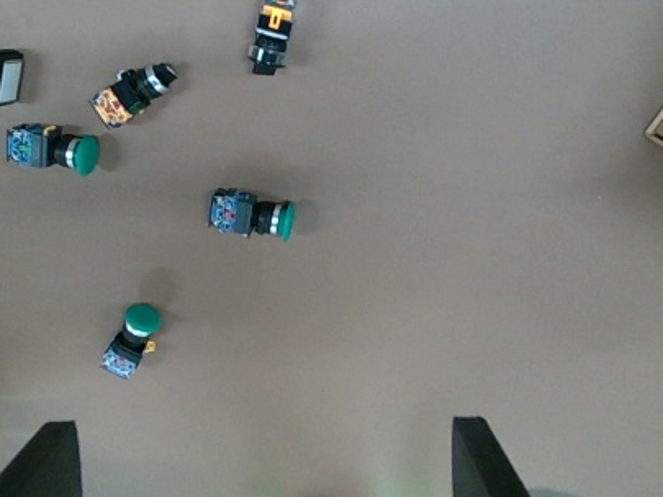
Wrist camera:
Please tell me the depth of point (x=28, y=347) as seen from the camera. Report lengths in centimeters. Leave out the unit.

69.4

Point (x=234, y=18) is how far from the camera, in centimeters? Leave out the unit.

54.6

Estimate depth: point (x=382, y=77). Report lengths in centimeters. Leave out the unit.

56.3

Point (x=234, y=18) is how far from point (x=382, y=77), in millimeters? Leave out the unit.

142

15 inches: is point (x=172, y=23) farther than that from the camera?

Yes.

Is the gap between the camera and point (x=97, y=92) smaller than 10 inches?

No.

